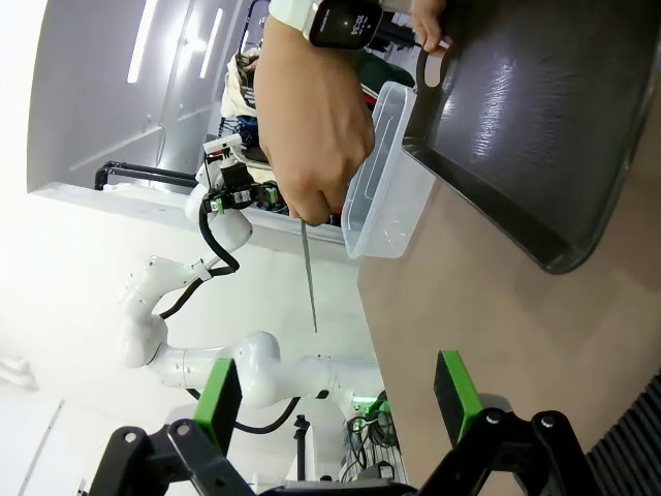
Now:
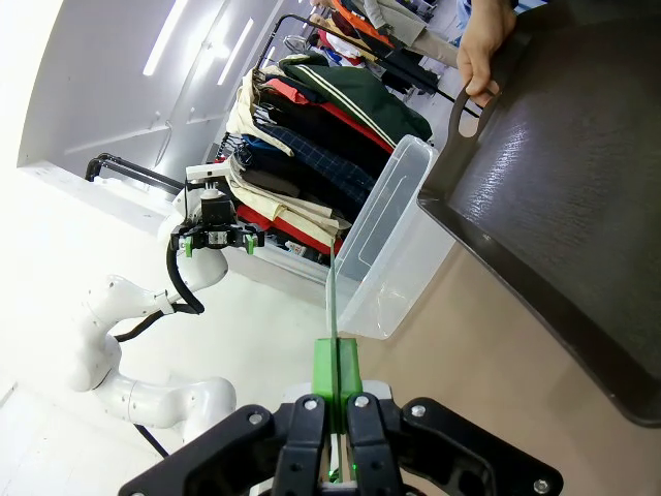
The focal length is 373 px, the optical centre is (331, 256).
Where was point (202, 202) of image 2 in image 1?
[222, 171]
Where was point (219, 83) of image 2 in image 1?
[201, 76]
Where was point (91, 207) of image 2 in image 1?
[107, 212]
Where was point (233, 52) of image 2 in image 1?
[210, 43]
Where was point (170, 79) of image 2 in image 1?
[155, 80]
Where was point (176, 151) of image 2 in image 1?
[173, 148]
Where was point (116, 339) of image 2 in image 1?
[160, 316]
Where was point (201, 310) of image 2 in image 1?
[237, 267]
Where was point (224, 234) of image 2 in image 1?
[247, 192]
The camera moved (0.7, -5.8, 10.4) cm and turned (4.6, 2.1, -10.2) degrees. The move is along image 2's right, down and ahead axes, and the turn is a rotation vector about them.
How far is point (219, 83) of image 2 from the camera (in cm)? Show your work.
Match in image 1: (201, 76)
Lens distortion: too large to triangulate
Estimated depth ~ 483.1 cm
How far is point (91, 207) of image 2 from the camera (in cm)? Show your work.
Match in image 1: (107, 212)
Lens distortion: too large to triangulate
Estimated depth ~ 162.7 cm
